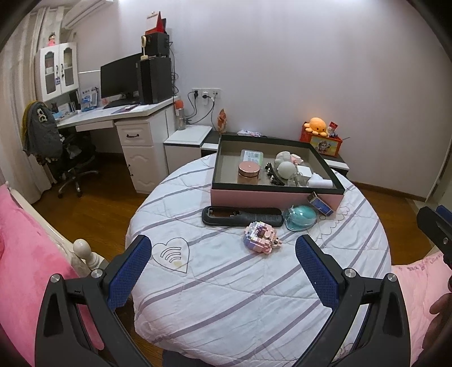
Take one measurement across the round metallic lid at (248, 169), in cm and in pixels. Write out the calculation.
Physical size: about 4.4 cm
Edge pixels: (238, 169), (259, 169)
Size in the image = 259 - 238 = 21 px
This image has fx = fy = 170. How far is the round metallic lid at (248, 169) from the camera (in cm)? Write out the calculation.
Depth = focal length * physical size / size in the image = 170 * 4.4 / 21 = 35.6 cm
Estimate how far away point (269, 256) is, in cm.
25.6
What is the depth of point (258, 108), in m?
1.360
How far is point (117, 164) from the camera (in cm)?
184.0
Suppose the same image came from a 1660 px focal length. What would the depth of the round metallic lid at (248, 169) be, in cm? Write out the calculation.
Depth = focal length * physical size / size in the image = 1660 * 4.4 / 21 = 347.8 cm
